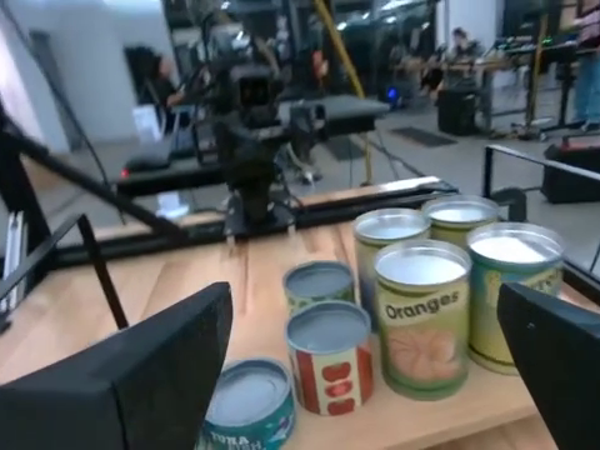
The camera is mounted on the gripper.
Q: Estimate the distance between the camera and the spot at pixel (319,433). Tell me briefly.
A: 27.9 cm from the camera.
Q: Which sits further from the lens, the spot at pixel (354,126) or the spot at pixel (256,386)? Tell me briefly.
A: Probably the spot at pixel (354,126).
Q: how far away is the spot at pixel (241,44) from the camera in this shot
Tell me briefly.
A: It's 59.8 cm away.
Q: Which is closest to the camera between the spot at pixel (389,324) and the spot at pixel (404,110)? Tell me briefly.
A: The spot at pixel (389,324), I think.
Q: Could you estimate how far the spot at pixel (546,118) is from the camera? Tell me briefly.
A: Depth: 440.5 cm.
